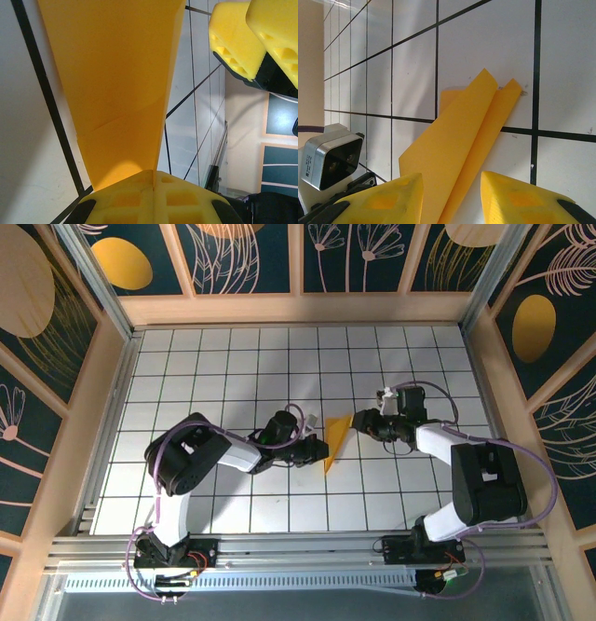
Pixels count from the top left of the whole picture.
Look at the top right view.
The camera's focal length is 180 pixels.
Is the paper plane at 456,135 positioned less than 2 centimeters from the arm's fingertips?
no
